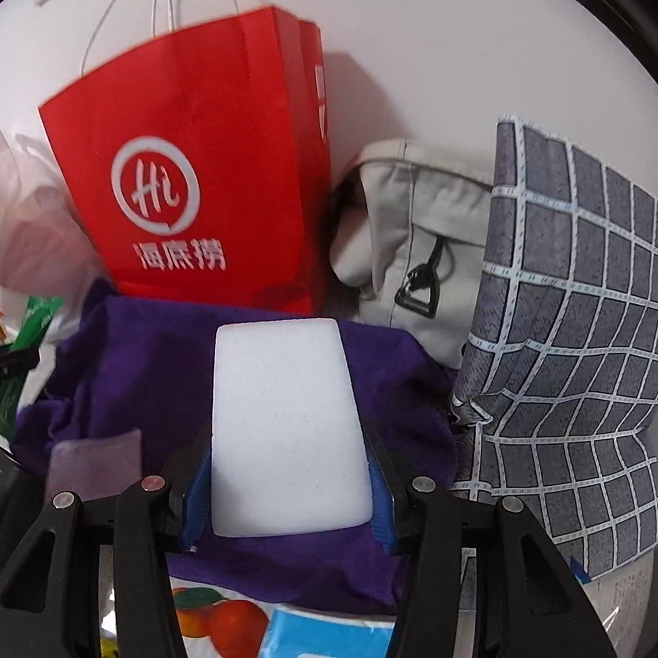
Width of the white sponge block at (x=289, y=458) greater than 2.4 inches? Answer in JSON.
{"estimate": false}
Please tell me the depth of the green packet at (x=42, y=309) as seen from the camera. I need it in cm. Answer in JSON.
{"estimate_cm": 19.3}
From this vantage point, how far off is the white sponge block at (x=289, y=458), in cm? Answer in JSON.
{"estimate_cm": 8.9}
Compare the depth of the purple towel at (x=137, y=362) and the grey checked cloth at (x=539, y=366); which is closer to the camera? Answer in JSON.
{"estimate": "grey checked cloth"}
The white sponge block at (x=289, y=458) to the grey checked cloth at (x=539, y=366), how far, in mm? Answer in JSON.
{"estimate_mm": 171}
